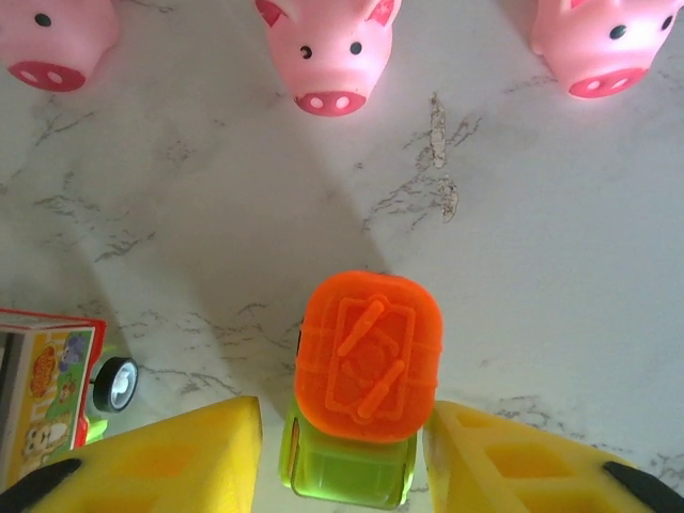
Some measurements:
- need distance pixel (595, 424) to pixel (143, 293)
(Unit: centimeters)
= 11.8
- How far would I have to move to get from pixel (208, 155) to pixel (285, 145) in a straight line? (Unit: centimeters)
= 2.1
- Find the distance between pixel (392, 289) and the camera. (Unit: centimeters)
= 7.3
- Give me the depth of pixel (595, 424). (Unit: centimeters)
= 10.2
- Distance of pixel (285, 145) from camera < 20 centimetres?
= Yes
